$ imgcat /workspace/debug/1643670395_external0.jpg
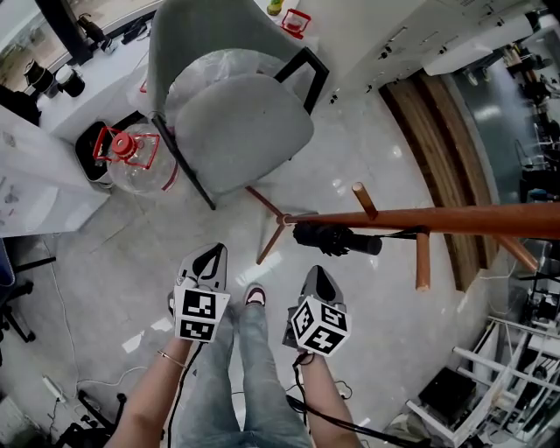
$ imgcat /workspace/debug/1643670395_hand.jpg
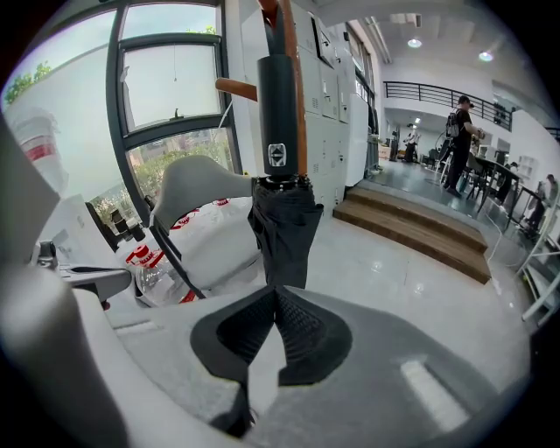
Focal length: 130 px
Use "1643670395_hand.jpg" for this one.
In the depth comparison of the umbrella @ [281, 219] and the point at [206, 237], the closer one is the umbrella @ [281, 219].
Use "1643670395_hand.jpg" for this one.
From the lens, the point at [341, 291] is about 0.717 m away.
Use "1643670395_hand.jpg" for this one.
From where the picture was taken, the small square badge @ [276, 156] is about 0.100 m away.
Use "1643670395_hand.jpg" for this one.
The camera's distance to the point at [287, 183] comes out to 0.111 m.
